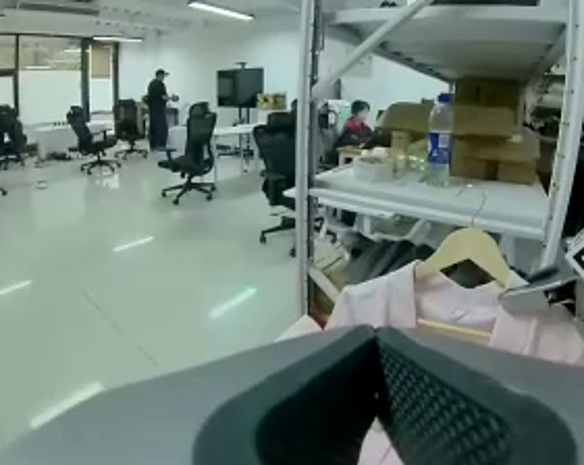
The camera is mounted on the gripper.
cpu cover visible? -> nope
Estimate how far from the lens the spot at pixel column 181, row 245 is. Report lengths in feet. A rough figure will do. -> about 11 ft
Where in the image can you see any garment? -> column 427, row 308
